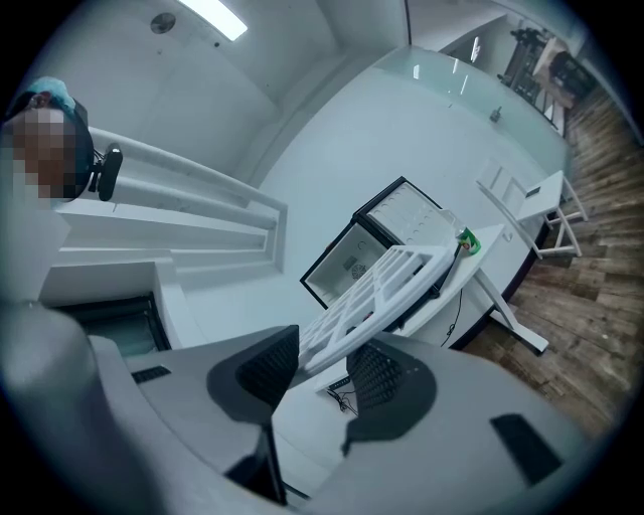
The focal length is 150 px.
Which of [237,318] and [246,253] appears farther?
[246,253]

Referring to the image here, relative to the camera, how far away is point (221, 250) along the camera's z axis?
1121 millimetres

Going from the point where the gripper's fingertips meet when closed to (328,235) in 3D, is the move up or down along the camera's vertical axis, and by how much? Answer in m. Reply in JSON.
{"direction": "up", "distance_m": 0.188}

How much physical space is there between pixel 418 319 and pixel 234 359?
679 mm

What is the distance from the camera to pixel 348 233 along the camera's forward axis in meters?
0.611

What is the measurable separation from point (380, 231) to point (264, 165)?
1720 mm

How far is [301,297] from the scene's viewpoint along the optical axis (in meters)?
1.253

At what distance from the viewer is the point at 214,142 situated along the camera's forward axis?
53.51 inches

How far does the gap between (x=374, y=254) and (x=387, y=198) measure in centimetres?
29.0

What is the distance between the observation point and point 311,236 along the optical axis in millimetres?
1265

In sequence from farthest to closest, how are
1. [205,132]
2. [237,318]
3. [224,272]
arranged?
[205,132] → [224,272] → [237,318]

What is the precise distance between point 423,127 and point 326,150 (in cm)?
86.9

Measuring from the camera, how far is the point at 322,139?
1292mm

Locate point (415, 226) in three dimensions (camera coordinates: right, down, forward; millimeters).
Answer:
(432, -119, 619)

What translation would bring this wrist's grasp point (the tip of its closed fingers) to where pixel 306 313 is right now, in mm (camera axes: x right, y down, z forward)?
(-110, 458, 1110)

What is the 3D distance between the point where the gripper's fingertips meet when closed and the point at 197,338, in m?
0.759

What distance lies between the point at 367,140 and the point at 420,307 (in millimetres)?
1303

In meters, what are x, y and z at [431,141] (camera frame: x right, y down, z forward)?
(0.852, -0.858, 0.850)

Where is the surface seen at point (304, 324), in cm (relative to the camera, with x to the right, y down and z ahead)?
(-12.3, 55.2, 109.4)

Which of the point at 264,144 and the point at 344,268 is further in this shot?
the point at 264,144

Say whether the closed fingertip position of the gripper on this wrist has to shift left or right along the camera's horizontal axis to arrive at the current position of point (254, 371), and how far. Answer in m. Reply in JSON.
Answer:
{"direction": "left", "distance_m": 0.025}

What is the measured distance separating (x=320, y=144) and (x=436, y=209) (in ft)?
3.986

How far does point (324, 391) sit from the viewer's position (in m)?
0.662

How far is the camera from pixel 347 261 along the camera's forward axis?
0.812 meters

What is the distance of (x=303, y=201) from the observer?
1.332 m

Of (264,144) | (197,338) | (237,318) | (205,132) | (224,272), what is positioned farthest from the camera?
(264,144)

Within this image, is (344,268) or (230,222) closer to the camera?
(344,268)
